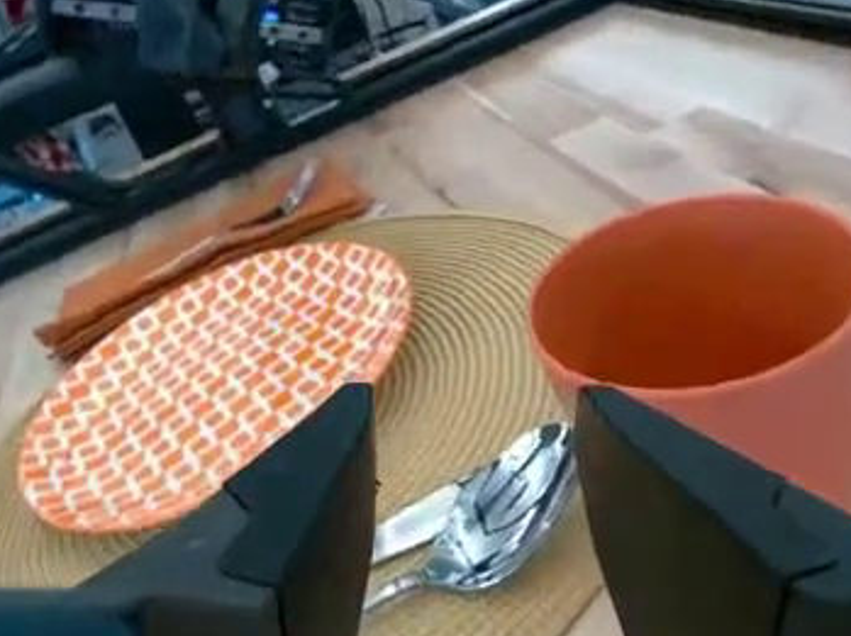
| distance from fingertips to the cup at (737, 395) | 0.07 m |
